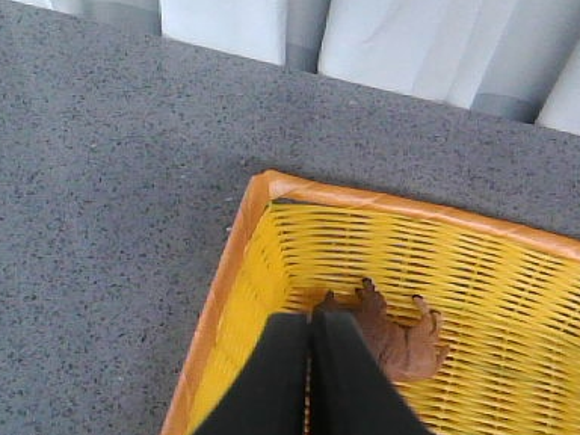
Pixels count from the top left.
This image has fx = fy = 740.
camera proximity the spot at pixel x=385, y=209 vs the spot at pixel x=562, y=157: spot at pixel x=385, y=209
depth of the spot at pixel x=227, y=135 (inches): 21.8
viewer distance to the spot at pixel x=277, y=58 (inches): 23.1
